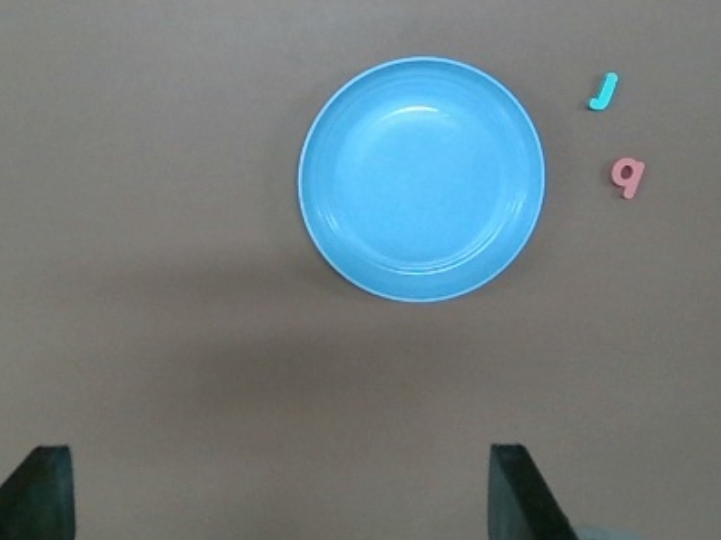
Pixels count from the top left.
Which way is the blue plate at (421, 168), left or right of the gripper jaws? Format: JSON -> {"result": "right"}
How far above or below the gripper's pointing line does the blue plate at (421, 168) sit in the in-hand camera? (Unit: cm) Format: JSON Positive means down. -> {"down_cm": -4.6}
What is the projected distance from the fingertips to the blue plate at (421, 168) along the approach direction? (Unit: cm) Format: JSON -> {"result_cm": 42.5}
